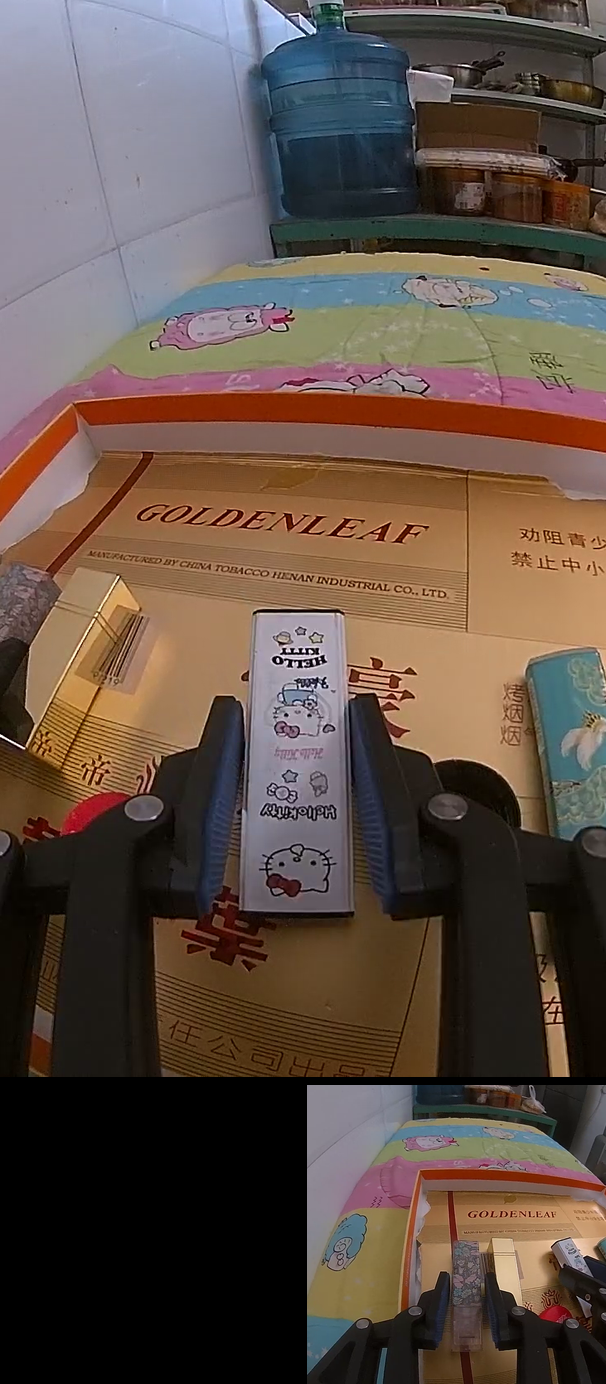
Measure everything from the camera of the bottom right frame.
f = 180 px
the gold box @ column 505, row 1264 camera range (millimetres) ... 127
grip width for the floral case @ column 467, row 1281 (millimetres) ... 19
